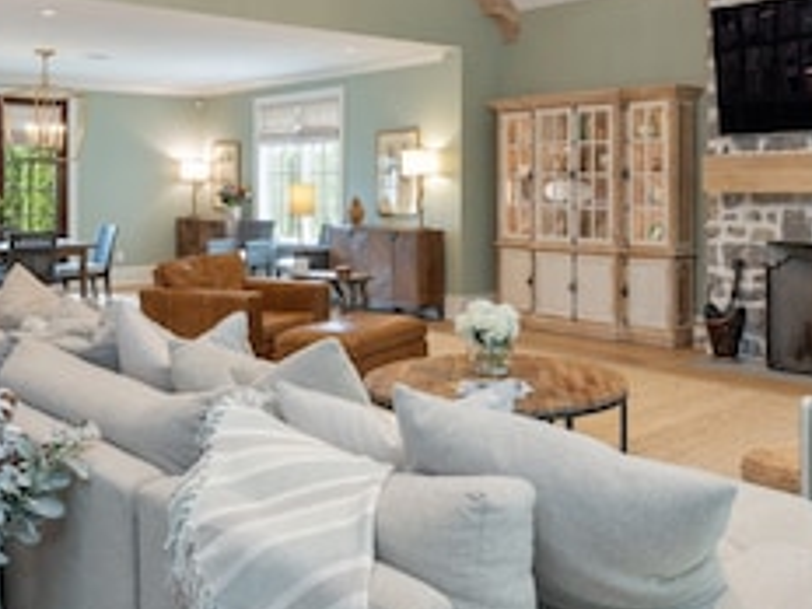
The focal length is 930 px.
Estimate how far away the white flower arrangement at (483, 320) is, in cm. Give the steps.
Opposite edges: (454, 323), (520, 323)
True size ≈ 27.2 cm
Size in pixels = 520 - 454 = 66 px
Depth = focal length · true size / size in pixels = 930 · 27.2 / 66 = 383.3 cm
